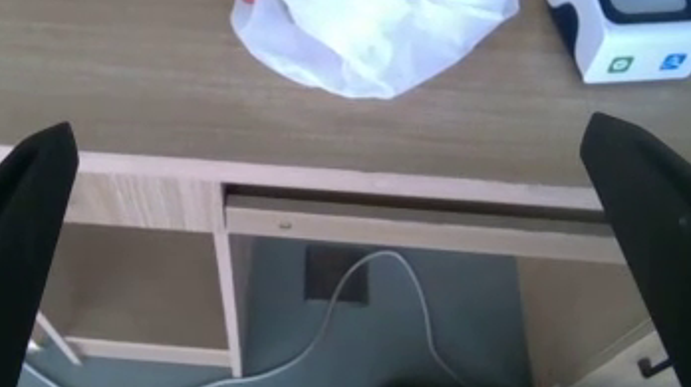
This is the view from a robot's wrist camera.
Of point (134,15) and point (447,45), point (447,45) is higher.
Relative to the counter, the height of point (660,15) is 0.058 m.
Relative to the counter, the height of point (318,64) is 0.042 m.
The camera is 0.409 m above the counter.
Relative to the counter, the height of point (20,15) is 0.000 m.
